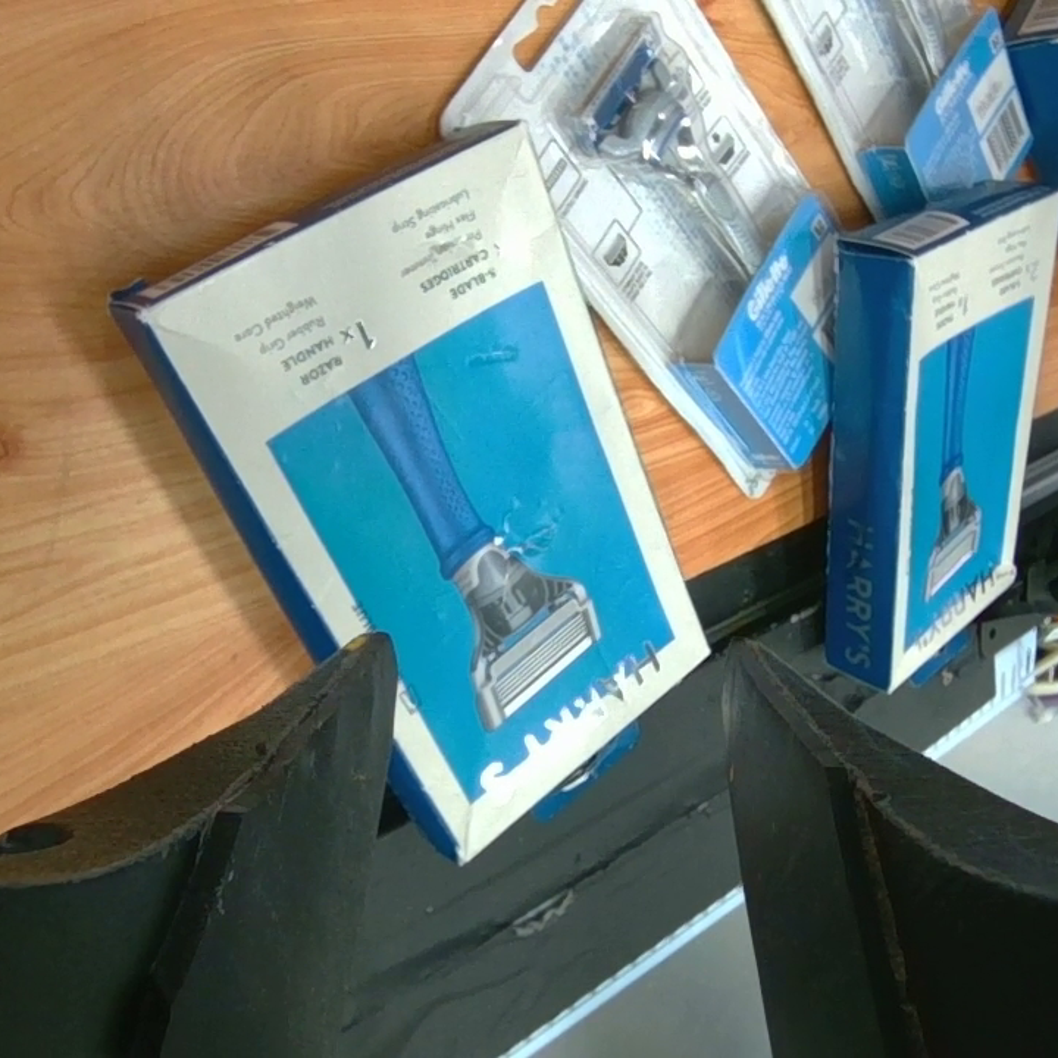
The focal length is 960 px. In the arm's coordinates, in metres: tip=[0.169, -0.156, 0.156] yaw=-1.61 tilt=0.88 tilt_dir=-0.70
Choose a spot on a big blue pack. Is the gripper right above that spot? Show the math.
Big blue pack: pixel (371, 350)
Where the gripper would land: (290, 531)
Offset right in the image ≈ 0.022 m
Offset up in the image ≈ 0.045 m
Image right, in the arm's axes = (cos(yaw), sin(yaw)) = (cos(-1.61), sin(-1.61)) = (-0.039, -0.999)
Image up, in the arm's axes = (-sin(yaw), cos(yaw)) = (0.999, -0.039)
Move = offset right * image right + offset up * image up = 0.022 * (-0.039, -0.999) + 0.045 * (0.999, -0.039) = (0.044, -0.024) m
Target = tip + move = (0.169, -0.156) + (0.044, -0.024) = (0.213, -0.180) m
Length of the move = sqrt(0.044^2 + (-0.024)^2) = 0.050 m
Lined up (within 0.02 m)? 0.050 >= 0.02, so no
